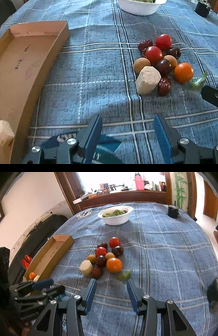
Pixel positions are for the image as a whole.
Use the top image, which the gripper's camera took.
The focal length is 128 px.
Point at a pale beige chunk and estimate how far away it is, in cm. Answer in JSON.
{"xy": [147, 80], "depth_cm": 16.7}
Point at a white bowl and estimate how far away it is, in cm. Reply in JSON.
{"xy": [138, 6], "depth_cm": 26.9}
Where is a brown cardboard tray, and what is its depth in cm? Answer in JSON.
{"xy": [37, 64], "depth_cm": 19.4}
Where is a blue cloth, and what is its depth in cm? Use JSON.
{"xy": [96, 64], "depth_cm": 21.0}
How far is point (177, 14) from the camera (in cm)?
35.2
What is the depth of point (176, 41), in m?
0.26
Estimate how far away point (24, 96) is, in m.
0.16
